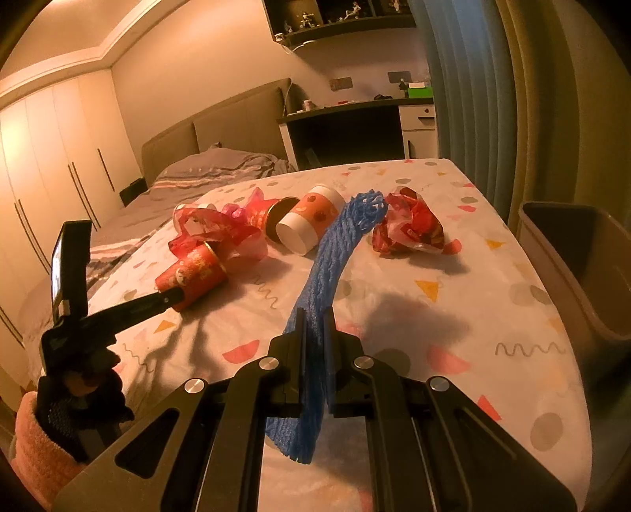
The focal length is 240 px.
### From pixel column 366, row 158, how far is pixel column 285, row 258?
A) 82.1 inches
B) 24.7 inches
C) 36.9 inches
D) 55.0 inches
D

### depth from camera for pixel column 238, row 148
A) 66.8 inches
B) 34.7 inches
A

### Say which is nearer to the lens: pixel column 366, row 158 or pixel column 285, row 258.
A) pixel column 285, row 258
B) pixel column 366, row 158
A

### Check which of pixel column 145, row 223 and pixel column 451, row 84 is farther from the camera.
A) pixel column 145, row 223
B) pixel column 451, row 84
A

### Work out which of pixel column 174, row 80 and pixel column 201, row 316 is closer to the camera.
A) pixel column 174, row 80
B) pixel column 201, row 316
B

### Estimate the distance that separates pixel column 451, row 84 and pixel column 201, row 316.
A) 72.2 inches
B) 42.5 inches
B

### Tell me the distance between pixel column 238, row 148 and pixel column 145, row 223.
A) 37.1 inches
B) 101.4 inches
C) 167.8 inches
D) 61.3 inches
A

